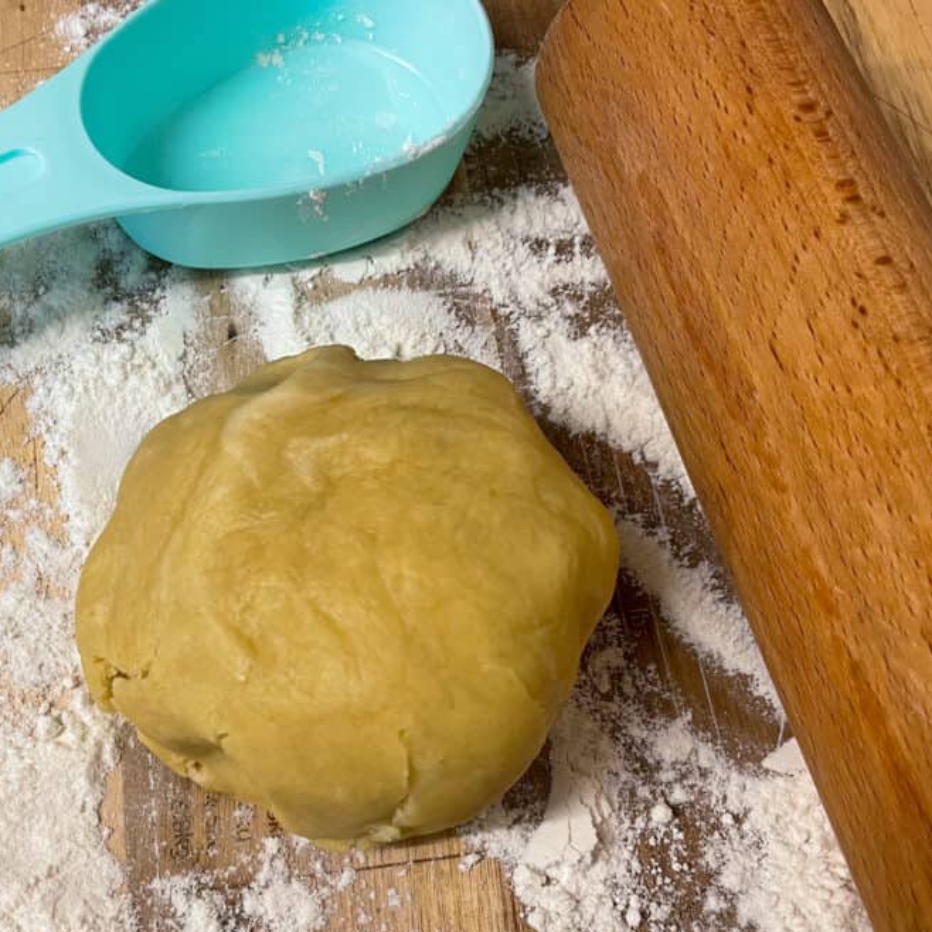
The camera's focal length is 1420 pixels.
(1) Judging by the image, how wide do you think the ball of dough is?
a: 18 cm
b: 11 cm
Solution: b
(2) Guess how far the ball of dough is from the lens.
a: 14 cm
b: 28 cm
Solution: b
